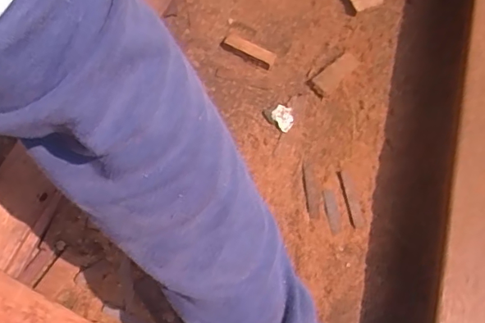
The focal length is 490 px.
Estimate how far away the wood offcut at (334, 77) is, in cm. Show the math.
Endpoints: (314, 91), (355, 57)
Actual span ≈ 6.6 cm
Span in pixels = √((355 - 314)² + (91 - 57)²) = 53 px
Distance from the camera = focal length × actual span / span in pixels = 490 × 6.6 / 53 = 61.0 cm
